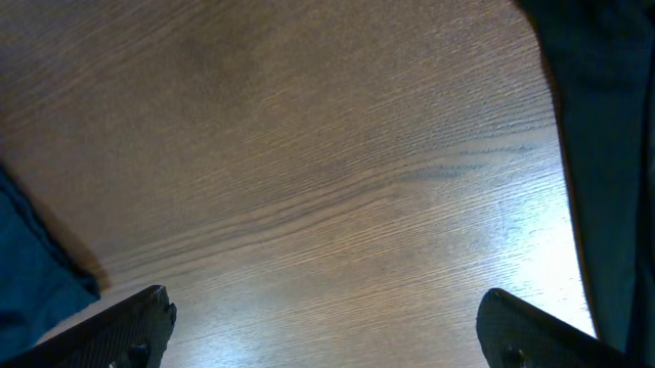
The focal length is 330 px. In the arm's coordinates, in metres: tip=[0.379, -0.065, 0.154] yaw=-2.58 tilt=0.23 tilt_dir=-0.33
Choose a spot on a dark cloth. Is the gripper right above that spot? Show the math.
Dark cloth: pixel (597, 32)
Spot straight below the gripper: (357, 176)
Error right in the picture ≈ 0.141 m
Error up in the picture ≈ 0.097 m
Picture right, in the arm's axes = (cos(yaw), sin(yaw)) = (cos(-2.58), sin(-2.58)) = (-0.846, -0.533)
Picture up, in the arm's axes = (-sin(yaw), cos(yaw)) = (0.533, -0.846)
Move = error right × picture right + error up × picture up = 0.141 × (-0.846, -0.533) + 0.097 × (0.533, -0.846) = (-0.068, -0.157) m
Goal = tip + move = (0.379, -0.065) + (-0.068, -0.157) = (0.311, -0.222) m
Distance to move = √((-0.068)² + (-0.157)²) = 0.171 m
Lined up (within 0.02 m)? 0.171 ≥ 0.02, so no
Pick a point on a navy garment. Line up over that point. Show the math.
Navy garment: pixel (48, 289)
Spot straight below the gripper: (357, 176)
Error right in the picture ≈ -0.301 m
Error up in the picture ≈ -0.127 m
Picture right, in the arm's axes = (cos(yaw), sin(yaw)) = (cos(-2.58), sin(-2.58)) = (-0.846, -0.533)
Picture up, in the arm's axes = (-sin(yaw), cos(yaw)) = (0.533, -0.846)
Move = error right × picture right + error up × picture up = -0.301 × (-0.846, -0.533) + (-0.127) × (0.533, -0.846) = (0.187, 0.268) m
Goal = tip + move = (0.379, -0.065) + (0.187, 0.268) = (0.566, 0.203) m
Distance to move = √(0.187² + 0.268²) = 0.327 m
Lined up before the move (within 0.02 m)? 0.327 ≥ 0.02, so no
